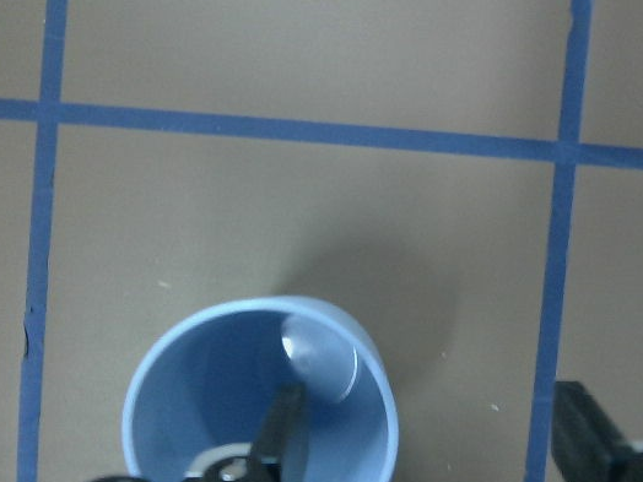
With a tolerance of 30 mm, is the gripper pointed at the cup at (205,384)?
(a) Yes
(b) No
(b) No
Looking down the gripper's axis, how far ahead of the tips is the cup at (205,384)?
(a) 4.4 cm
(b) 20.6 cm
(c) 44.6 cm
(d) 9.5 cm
(a) 4.4 cm
